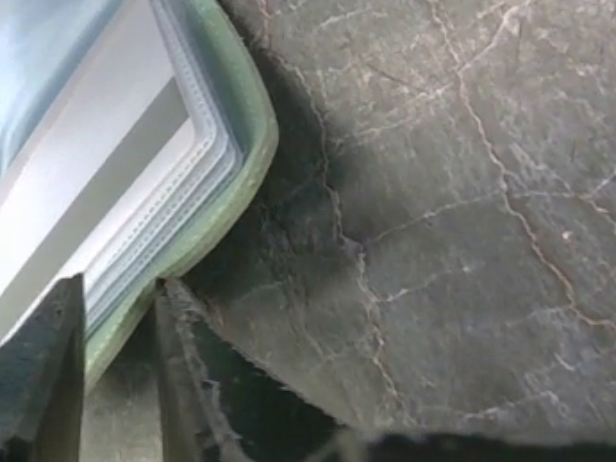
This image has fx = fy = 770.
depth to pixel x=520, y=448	1.4 in
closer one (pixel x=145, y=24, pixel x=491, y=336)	Pixel x=491, y=336
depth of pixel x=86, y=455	7.9 in
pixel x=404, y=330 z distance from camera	6.0 in
